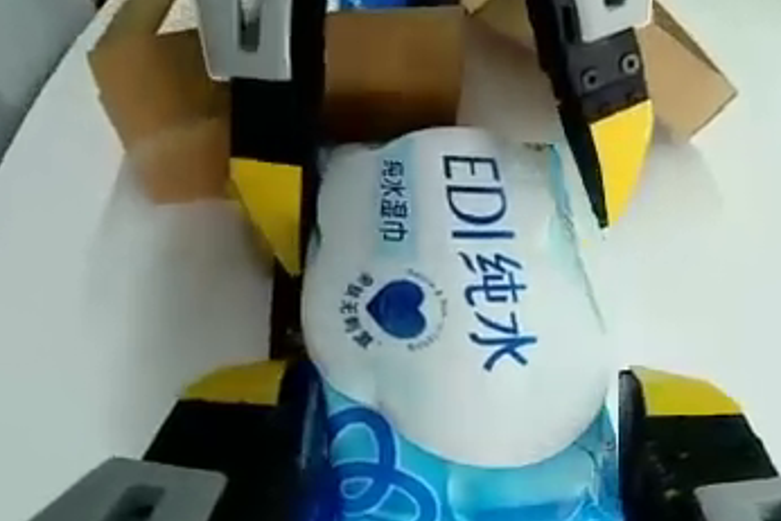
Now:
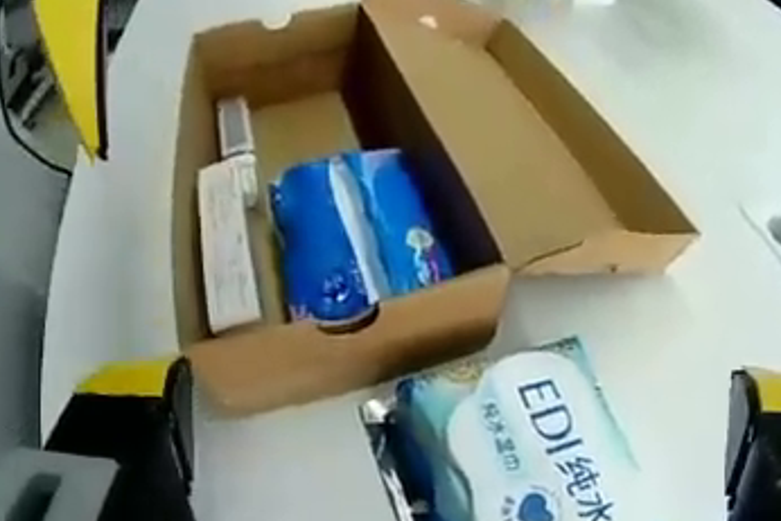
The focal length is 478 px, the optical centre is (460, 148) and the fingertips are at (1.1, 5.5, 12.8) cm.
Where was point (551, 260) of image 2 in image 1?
out of view
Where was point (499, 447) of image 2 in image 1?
[385, 210]
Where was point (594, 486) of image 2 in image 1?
[513, 301]
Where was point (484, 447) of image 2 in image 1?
[362, 205]
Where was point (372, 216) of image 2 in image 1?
out of view
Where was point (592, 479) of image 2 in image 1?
[512, 290]
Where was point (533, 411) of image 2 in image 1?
[454, 184]
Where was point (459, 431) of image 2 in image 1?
[336, 181]
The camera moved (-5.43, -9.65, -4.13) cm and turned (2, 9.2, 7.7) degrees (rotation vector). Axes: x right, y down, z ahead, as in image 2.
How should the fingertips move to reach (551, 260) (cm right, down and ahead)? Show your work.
Same point in image 1: out of view, so can't triangulate
Depth ≈ 20.8 cm
Right of the camera ≈ 4.1 cm
Down from the camera ≈ 5.0 cm
Offset = (right, down, depth) - fingertips = (4.1, 5.0, 20.8) - (1.1, 5.5, 12.8) = (3.0, -0.5, 8.0) cm
Between the fingers? no
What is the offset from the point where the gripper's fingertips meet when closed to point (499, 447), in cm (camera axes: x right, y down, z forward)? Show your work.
Same point in image 1: (385, 210)
Lens distortion: too large to triangulate
Depth ≈ 16.6 cm
Right of the camera ≈ 1.6 cm
Down from the camera ≈ 12.1 cm
Offset = (right, down, depth) - fingertips = (1.6, 12.1, 16.6) - (1.1, 5.5, 12.8) = (0.5, 6.6, 3.8) cm
Between the fingers? no
